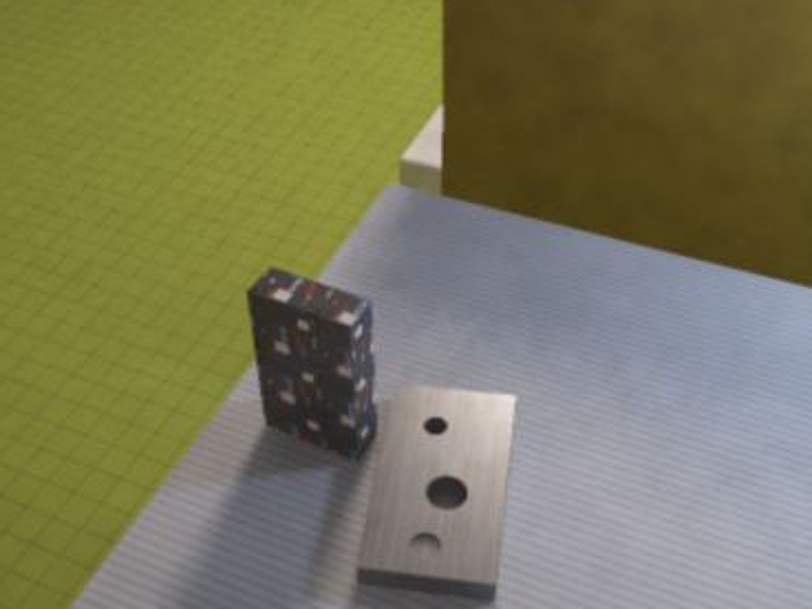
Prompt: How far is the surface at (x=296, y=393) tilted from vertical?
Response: 0 deg

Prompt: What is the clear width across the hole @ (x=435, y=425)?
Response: 19 mm

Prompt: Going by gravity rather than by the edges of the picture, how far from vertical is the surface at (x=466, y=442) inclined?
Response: 90 deg

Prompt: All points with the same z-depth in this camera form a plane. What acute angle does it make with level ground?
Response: 47 deg

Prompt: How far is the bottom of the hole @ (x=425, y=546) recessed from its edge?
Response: 4 mm

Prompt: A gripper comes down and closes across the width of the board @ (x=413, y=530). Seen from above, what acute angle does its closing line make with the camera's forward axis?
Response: 81 deg

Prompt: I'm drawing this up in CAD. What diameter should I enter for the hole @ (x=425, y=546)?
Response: 23 mm

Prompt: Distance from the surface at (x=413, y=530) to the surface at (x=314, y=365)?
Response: 137 mm

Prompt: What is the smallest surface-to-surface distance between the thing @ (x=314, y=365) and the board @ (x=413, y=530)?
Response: 9 mm

